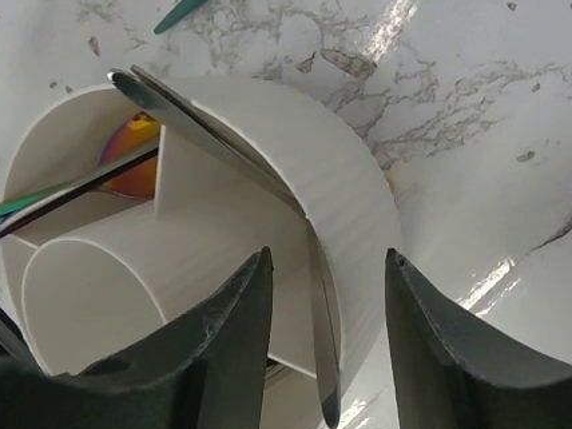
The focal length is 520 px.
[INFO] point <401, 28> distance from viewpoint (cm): 21.4
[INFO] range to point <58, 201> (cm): 20.4
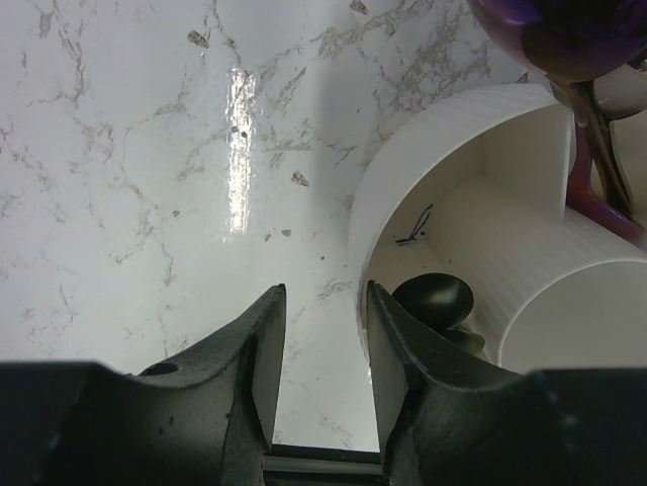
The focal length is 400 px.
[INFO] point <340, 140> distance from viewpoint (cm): 21.5
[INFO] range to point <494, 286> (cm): 14.7
